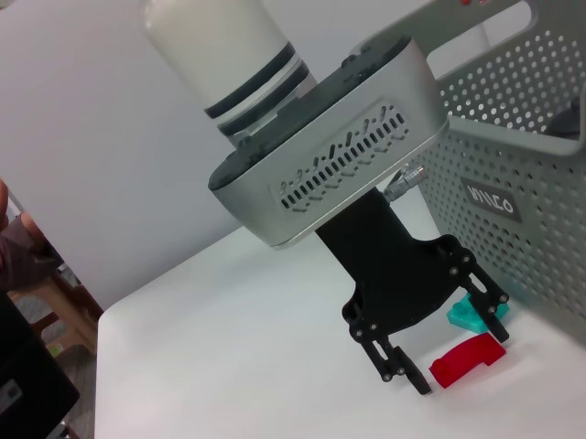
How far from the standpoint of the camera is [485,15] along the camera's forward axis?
1.573 feet

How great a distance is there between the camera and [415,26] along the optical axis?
465 millimetres

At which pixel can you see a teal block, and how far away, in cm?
(468,314), 40.2 cm

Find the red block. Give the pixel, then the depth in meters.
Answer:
(468, 359), 0.364 meters

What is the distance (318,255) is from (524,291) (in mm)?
257

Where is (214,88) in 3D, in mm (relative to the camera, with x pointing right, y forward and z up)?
(-39, 256, 62)

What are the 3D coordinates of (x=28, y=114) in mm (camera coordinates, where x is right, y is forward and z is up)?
(-317, 658, 127)

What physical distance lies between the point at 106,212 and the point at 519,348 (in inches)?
21.28

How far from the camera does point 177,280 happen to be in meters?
0.707

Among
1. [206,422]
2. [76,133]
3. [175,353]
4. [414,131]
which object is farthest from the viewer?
[76,133]

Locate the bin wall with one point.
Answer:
(522, 192)

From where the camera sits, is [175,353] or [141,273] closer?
[175,353]

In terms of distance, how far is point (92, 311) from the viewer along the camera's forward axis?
2265 millimetres

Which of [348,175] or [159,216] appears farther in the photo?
[159,216]

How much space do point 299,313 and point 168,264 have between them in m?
0.311

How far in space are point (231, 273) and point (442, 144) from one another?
0.355m

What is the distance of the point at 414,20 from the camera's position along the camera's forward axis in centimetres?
46.4

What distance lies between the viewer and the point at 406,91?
0.232 m

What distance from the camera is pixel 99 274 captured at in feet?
2.458

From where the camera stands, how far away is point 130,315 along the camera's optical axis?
681 mm
